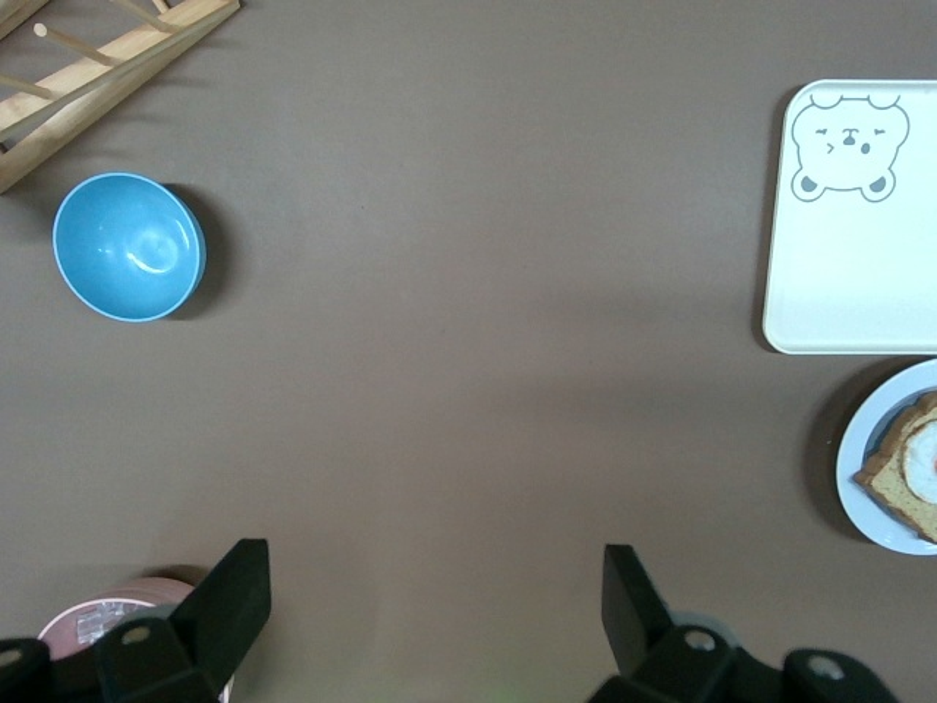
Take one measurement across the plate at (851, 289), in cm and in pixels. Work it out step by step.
Physical size ≈ 26.7 cm
Opposite edges: (849, 81), (849, 352)
Apparent size = 352 − 81 = 271 px
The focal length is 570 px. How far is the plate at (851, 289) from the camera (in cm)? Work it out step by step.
Distance from the camera = focal length × physical size ÷ apparent size = 570 × 26.7 ÷ 271 = 56.2 cm
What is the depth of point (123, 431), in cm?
60.3
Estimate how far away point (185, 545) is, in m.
0.629
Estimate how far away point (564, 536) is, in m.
0.631
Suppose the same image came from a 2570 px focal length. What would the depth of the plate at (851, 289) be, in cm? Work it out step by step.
Distance from the camera = focal length × physical size ÷ apparent size = 2570 × 26.7 ÷ 271 = 253.2 cm
